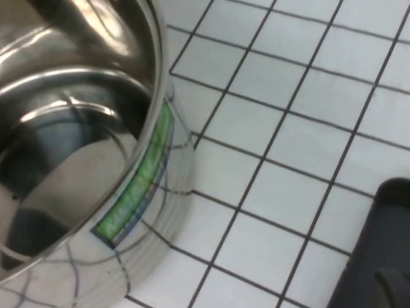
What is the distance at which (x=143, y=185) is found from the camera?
26.2 cm

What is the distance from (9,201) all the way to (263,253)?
0.610 feet

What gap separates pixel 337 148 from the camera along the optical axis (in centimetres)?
38.8

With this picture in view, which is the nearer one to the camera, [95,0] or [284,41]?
[95,0]

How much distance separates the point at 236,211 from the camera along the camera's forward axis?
14.98 inches

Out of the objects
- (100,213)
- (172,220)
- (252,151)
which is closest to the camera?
(100,213)

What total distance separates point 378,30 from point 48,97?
0.829ft

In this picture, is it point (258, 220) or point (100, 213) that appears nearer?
point (100, 213)

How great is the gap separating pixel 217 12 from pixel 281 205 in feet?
0.587

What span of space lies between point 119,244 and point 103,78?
173 mm

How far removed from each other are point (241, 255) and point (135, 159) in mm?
145

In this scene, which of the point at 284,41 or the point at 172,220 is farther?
the point at 284,41

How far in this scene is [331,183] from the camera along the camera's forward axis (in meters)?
0.378

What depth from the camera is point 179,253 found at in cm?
37.4

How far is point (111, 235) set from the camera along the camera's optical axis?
258mm

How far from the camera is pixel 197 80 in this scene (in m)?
0.436

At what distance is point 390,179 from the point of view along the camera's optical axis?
35.1 cm

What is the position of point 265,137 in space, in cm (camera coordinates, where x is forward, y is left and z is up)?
(40.2, -4.3, 1.2)

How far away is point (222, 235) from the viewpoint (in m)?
0.374

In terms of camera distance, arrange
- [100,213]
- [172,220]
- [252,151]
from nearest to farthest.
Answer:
[100,213] < [172,220] < [252,151]

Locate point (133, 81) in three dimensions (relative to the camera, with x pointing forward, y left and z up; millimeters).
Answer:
(393, 50, 51)

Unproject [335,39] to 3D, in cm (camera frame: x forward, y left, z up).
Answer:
(42.9, -9.9, 8.8)
